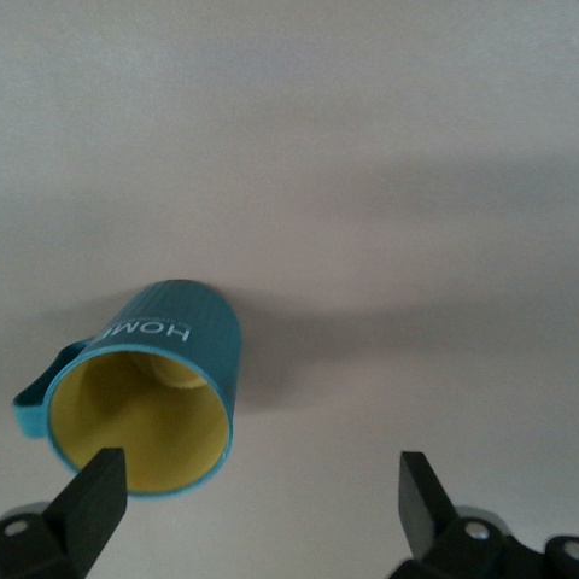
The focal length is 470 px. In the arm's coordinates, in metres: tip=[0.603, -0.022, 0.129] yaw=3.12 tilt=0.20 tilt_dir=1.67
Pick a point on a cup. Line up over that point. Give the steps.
Cup: pixel (145, 389)
Where the gripper would land: (271, 321)
Error right in the image ≈ -0.080 m
Error up in the image ≈ -0.040 m
Image right, in the arm's axes = (cos(yaw), sin(yaw)) = (cos(3.12), sin(3.12)) = (-1.000, 0.022)
Image up, in the arm's axes = (-sin(yaw), cos(yaw)) = (-0.022, -1.000)
Move = error right · image right + error up · image up = -0.080 · (-1.000, 0.022) + (-0.040) · (-0.022, -1.000) = (0.081, 0.038) m
New position = tip + move = (0.603, -0.022) + (0.081, 0.038) = (0.684, 0.016) m
Length of the move = √(0.081² + 0.038²) = 0.089 m
Already lined up (within 0.02 m)? 0.089 ≥ 0.02, so no
